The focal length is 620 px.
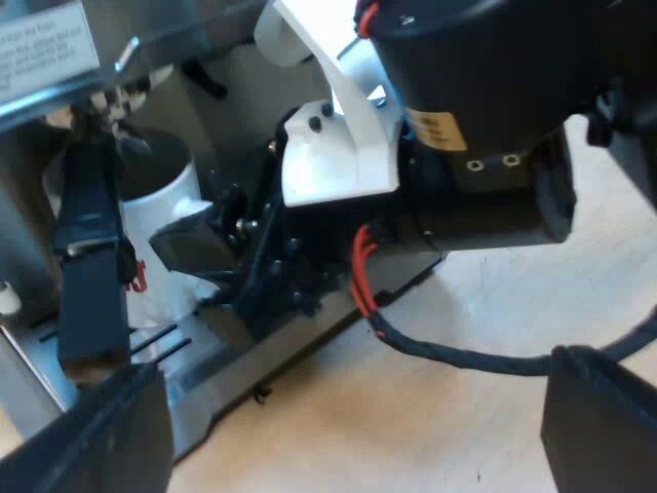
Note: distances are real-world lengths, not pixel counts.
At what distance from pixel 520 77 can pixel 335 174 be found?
86 mm

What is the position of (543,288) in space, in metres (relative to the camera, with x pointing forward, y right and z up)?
(0.488, 0.161, -0.020)

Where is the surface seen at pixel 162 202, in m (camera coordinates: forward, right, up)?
(0.332, -0.092, 0.032)

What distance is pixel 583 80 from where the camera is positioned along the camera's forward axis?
0.179 m

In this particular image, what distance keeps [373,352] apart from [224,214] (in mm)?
202

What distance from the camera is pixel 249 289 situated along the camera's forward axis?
0.752ft

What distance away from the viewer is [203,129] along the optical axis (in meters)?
0.427

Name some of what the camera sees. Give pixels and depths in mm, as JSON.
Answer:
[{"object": "tray", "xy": [154, 349], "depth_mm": 371}, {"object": "light table", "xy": [493, 431], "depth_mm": 395}, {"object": "espresso machine", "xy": [42, 51], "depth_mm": 227}, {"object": "mug", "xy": [164, 211], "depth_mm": 334}]

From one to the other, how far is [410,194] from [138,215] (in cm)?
16.3

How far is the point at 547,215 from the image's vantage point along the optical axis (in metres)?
0.212

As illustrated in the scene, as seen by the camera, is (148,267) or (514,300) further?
(514,300)

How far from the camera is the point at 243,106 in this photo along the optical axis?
44.4 cm

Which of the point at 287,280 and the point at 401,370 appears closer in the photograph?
the point at 287,280

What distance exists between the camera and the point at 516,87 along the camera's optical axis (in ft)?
0.574

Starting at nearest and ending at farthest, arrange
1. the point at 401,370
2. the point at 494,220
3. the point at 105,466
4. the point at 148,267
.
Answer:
the point at 105,466 → the point at 494,220 → the point at 148,267 → the point at 401,370

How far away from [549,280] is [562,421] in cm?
40.3

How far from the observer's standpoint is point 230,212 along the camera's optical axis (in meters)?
0.276

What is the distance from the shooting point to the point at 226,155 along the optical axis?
1.488 ft
